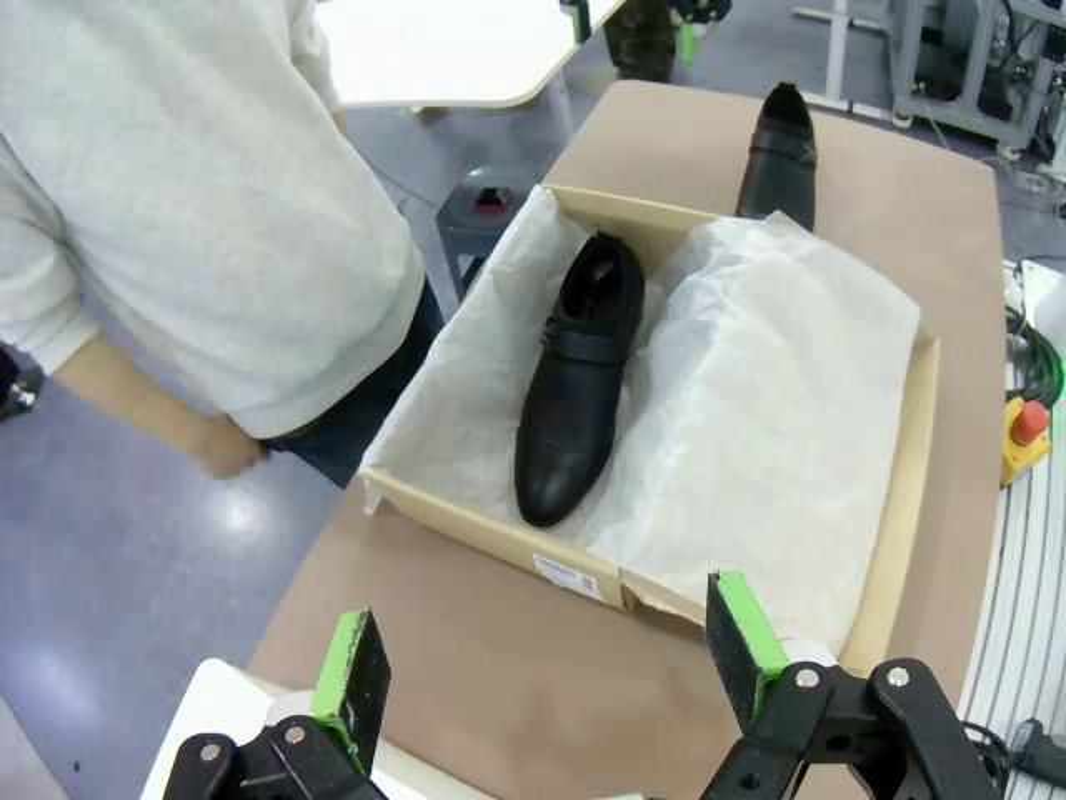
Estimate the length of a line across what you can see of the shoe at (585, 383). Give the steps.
True span ≈ 7.3 cm
Edge pixels: (536, 371), (618, 392)
Apparent span = √((618 − 536)² + (392 − 371)²) = 85 px
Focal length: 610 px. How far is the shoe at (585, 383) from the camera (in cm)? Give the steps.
Depth = focal length × true span / apparent span = 610 × 7.3 / 85 = 52.4 cm
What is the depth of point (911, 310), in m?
0.48
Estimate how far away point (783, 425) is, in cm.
43.9
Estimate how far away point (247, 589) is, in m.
1.60
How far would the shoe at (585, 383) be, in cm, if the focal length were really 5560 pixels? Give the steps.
Depth = focal length × true span / apparent span = 5560 × 7.3 / 85 = 477.5 cm
